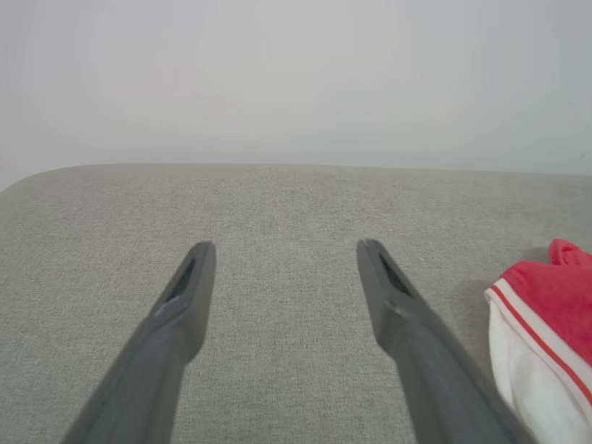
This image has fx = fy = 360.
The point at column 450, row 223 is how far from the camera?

The image puts the point at column 450, row 223 at a depth of 14.1 inches.

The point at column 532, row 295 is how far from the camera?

The image puts the point at column 532, row 295 at a depth of 9.7 inches.

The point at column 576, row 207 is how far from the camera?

The image puts the point at column 576, row 207 at a depth of 15.6 inches.

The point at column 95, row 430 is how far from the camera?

The image puts the point at column 95, row 430 at a depth of 2.1 inches.

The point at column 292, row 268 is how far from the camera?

The image puts the point at column 292, row 268 at a depth of 11.8 inches.

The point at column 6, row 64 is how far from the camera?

The image puts the point at column 6, row 64 at a depth of 19.1 inches.

